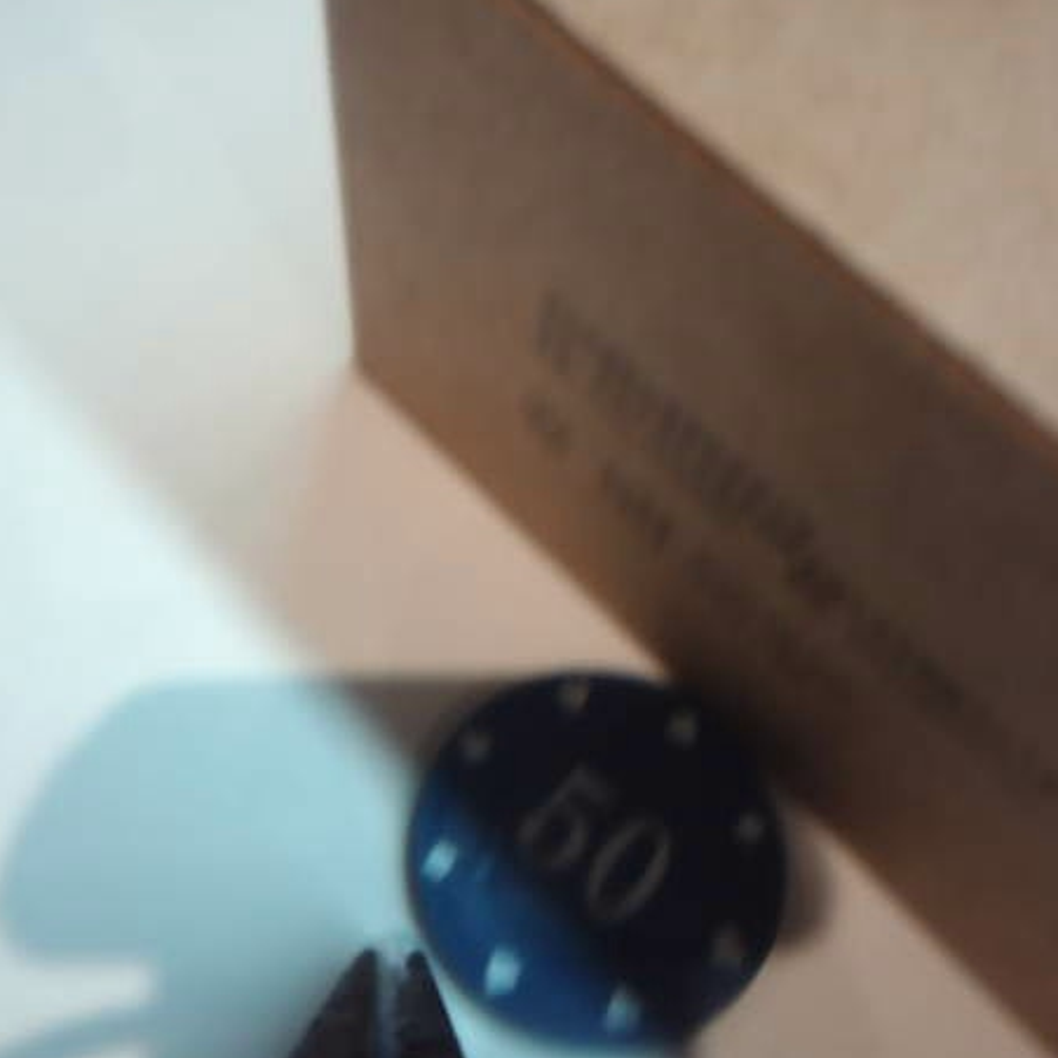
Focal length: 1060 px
**What does the blue chip @ (x=599, y=843) measure across (metres)? Answer in JSON.**
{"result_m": 0.038}

**Of the two, the blue chip @ (x=599, y=843) and the brown cardboard box @ (x=864, y=449), which is closest to the camera? Answer in JSON.**
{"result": "brown cardboard box"}

